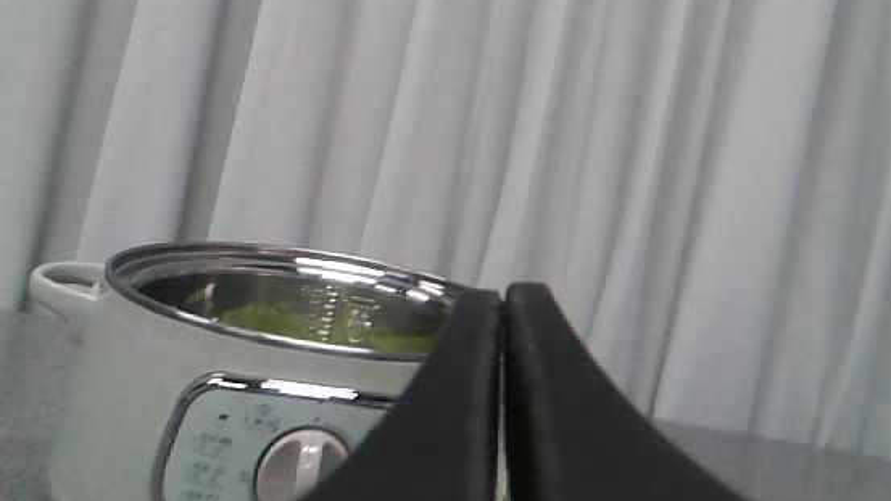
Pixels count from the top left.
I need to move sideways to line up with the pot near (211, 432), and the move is 11.6 cm to the left.
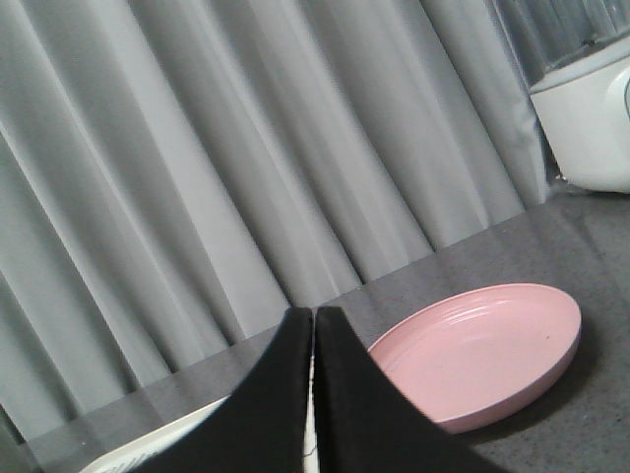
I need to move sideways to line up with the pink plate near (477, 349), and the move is 14.6 cm to the right.
